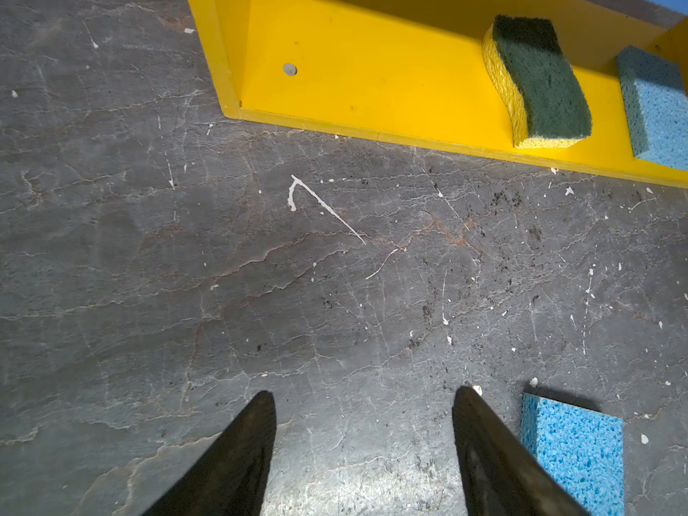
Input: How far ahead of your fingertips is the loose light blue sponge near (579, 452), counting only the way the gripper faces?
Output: 0.057 m.
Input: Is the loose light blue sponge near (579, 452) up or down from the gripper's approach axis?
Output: Down.
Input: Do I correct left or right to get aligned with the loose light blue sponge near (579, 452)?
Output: Right.
